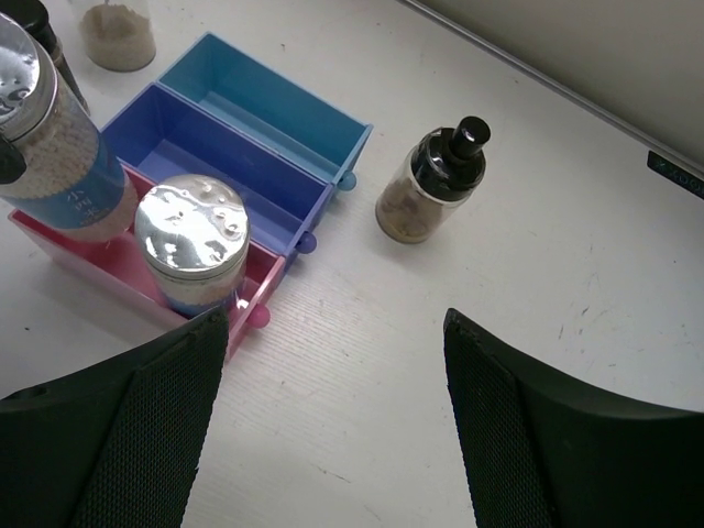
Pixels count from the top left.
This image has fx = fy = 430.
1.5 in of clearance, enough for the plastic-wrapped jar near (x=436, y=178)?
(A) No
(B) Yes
(A) No

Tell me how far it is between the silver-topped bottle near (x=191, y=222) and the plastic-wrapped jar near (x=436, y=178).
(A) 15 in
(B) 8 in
(B) 8 in

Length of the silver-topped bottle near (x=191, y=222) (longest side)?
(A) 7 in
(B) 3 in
(B) 3 in

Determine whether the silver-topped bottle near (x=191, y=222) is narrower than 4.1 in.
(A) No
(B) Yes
(B) Yes

